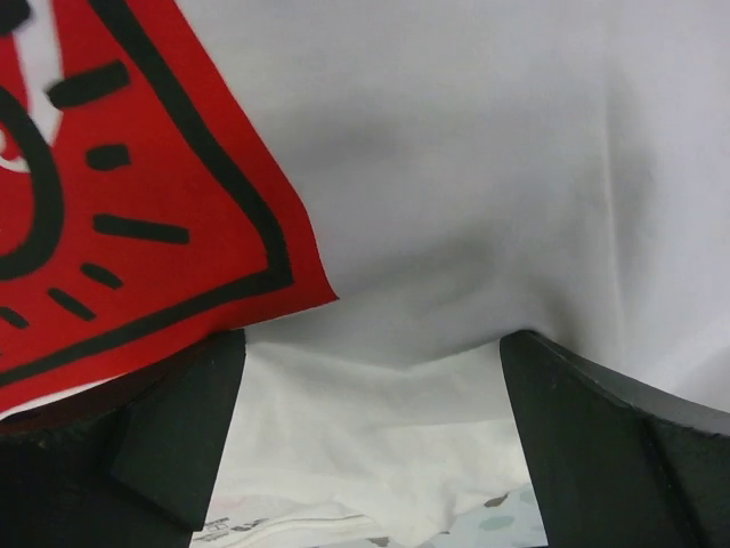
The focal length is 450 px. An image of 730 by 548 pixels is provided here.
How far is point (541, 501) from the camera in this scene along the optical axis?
11.4 centimetres

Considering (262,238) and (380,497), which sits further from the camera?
(380,497)

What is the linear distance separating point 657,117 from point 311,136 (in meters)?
0.083

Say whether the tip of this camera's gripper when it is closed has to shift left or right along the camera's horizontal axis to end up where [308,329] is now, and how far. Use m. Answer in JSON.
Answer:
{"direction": "left", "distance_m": 0.020}

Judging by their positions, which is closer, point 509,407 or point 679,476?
point 679,476

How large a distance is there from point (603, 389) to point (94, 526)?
95 millimetres

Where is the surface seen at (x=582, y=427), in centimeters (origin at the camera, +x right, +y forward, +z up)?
(4.3, 9.1, -3.0)

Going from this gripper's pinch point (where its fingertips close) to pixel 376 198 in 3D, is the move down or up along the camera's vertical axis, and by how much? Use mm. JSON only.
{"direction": "up", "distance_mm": 40}

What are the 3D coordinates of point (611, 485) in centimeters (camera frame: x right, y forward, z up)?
(4.3, 8.0, -3.7)

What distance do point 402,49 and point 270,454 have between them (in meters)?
0.155

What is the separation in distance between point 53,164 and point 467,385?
0.139 metres

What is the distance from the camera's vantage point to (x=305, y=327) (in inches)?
5.69

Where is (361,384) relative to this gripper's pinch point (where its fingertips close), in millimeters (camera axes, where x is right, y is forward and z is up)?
(-3, 9, -19)

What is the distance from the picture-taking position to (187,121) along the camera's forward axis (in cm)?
10.6

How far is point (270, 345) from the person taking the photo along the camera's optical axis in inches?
5.89

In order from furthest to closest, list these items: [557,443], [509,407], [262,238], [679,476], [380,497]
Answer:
[380,497] → [509,407] → [262,238] → [557,443] → [679,476]

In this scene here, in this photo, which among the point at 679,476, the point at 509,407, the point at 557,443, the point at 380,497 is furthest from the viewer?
the point at 380,497

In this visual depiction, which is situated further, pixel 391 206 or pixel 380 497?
pixel 380 497

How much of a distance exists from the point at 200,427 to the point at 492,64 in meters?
0.112

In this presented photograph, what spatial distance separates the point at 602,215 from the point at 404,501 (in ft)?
0.504

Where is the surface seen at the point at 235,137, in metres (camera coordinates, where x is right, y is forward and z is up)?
(-0.034, 0.109, 0.035)

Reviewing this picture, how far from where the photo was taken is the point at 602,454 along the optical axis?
83 millimetres

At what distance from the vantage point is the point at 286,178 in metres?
0.115

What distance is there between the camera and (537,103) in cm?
10.5

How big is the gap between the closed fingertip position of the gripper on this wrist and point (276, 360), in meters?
0.033

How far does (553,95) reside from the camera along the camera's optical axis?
0.339 ft

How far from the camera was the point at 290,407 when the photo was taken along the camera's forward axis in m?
0.164
